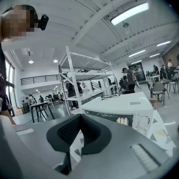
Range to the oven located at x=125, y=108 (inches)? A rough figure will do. 8 inches
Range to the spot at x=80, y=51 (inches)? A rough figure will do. 74 inches
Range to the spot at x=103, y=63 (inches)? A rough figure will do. 69 inches
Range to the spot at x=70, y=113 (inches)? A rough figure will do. 48 inches
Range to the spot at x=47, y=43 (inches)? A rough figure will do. 42 inches
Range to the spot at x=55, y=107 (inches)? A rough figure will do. 138 inches
